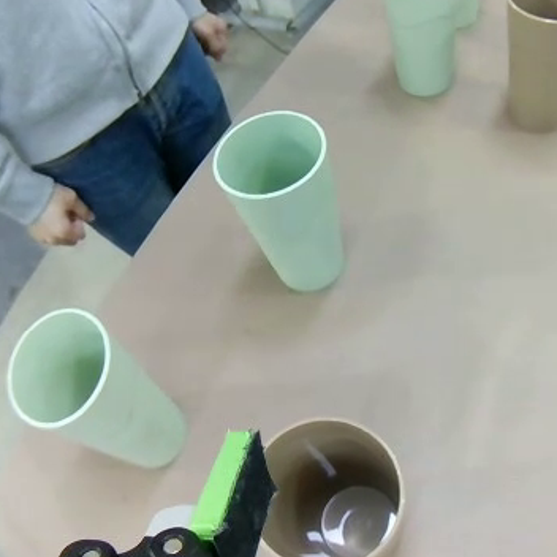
Q: Would you mind estimating how wide the mint cup at (272, 168) is, in cm?
A: 7.6 centimeters
